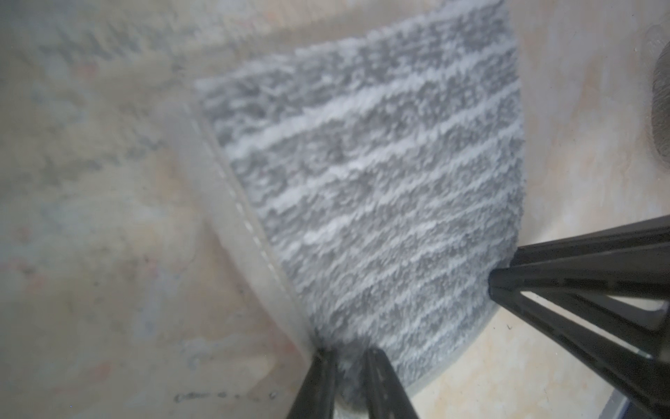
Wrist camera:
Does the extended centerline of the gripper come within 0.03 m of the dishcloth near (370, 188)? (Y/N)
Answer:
N.
